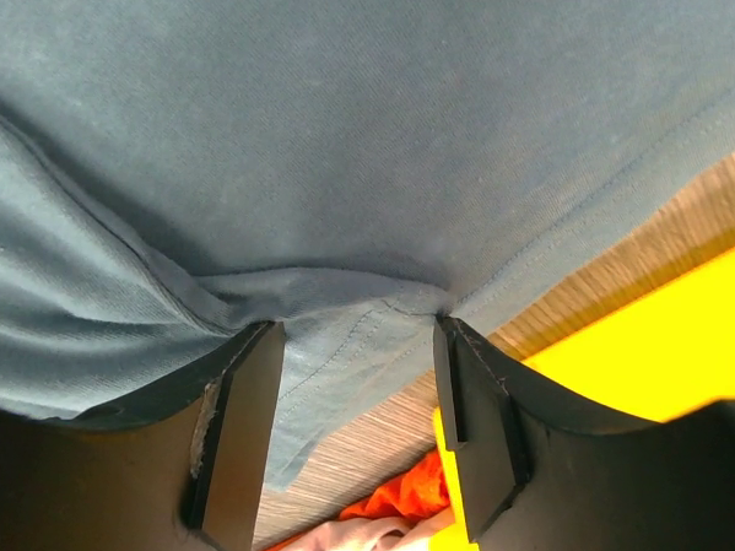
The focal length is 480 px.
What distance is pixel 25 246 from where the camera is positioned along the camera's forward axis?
4.36 inches

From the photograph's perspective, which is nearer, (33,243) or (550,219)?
(33,243)

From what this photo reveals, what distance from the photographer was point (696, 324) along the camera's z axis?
0.153m

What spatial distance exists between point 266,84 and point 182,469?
7.4cm

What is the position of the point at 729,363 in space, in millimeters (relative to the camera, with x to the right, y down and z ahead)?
(105, 26, 138)

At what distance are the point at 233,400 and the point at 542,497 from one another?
0.058m

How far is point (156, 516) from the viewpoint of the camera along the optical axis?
0.065 metres

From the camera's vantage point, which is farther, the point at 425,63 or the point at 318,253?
the point at 318,253

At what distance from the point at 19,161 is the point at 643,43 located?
0.140 metres

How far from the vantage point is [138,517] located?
0.203ft

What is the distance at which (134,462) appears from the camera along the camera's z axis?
5.6 centimetres

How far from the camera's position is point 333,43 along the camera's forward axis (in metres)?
0.096

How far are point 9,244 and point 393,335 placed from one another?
105 millimetres

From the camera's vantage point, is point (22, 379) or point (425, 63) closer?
point (425, 63)

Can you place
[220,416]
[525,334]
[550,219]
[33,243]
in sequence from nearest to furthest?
1. [220,416]
2. [33,243]
3. [550,219]
4. [525,334]

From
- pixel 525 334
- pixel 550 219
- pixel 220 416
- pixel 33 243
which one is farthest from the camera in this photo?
pixel 525 334

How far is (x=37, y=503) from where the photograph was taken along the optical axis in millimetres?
45

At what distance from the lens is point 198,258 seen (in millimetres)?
126

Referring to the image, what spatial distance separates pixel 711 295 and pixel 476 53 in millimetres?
118

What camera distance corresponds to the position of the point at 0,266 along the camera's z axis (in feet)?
0.368

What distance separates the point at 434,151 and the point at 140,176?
6.9 cm

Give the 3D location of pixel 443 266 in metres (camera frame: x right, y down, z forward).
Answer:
(0.023, -0.003, 0.147)

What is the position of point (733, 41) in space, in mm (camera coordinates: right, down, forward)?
(88, -56, 113)
